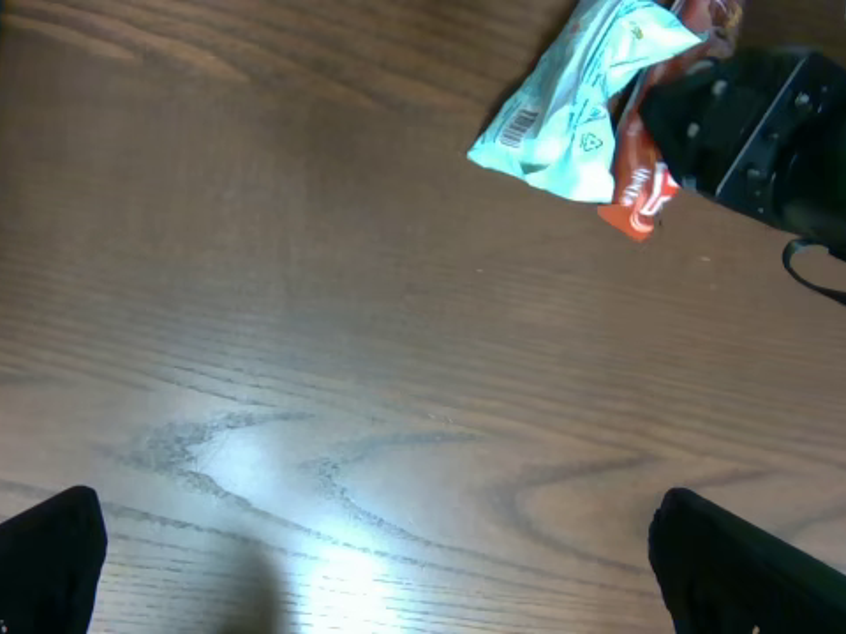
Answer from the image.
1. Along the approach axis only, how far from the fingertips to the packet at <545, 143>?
23.3 centimeters.
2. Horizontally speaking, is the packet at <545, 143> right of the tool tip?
Yes.
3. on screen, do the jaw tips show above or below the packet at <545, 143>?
Below.
